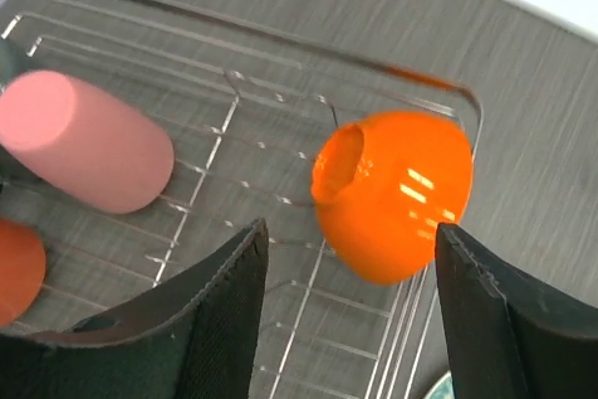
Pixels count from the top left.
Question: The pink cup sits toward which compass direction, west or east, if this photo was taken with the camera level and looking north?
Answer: west

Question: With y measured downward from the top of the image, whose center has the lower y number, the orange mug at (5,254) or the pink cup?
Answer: the pink cup

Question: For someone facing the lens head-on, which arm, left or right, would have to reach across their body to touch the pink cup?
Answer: left

